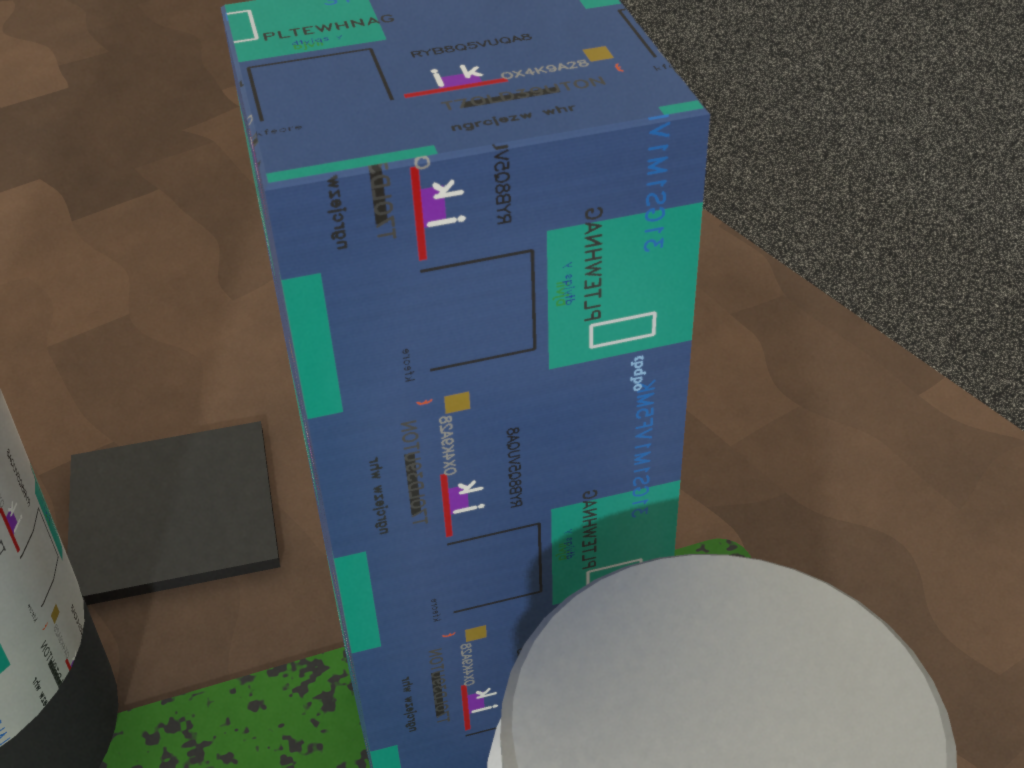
[request] Does the camera see the point at column 239, row 19 from a shorter distance than the tile at column 171, row 513? (Y/N)
[reply] Y
[request] Does the camera see the point at column 670, row 54 from a shorter distance than the point at column 27, row 716? (Y/N)
[reply] N
[request] Does the camera see the point at column 613, row 157 from a shorter distance than the point at column 51, row 431? (Y/N)
[reply] Y
[request] Does the camera see the point at column 812, row 722 from a shorter distance than the point at column 645, row 443? (Y/N)
[reply] Y
[request] Work out how far the point at column 51, row 431 is from the tile at column 171, row 513. Measure in cm. A rough figure will do. Leave out the unit.
[reply] 7
[request] The point at column 812, row 722 from the point at column 645, row 443, distance? Measure in cm. A rough figure will do. Leave out the unit.
[reply] 7
